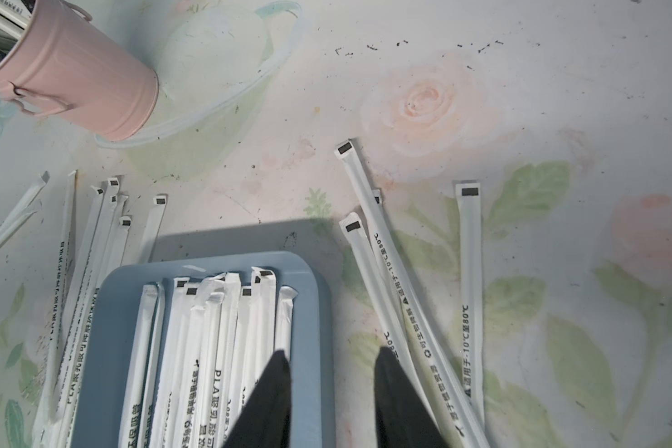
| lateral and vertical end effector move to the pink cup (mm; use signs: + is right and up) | (-232, 53) |
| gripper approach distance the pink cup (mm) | 220 |
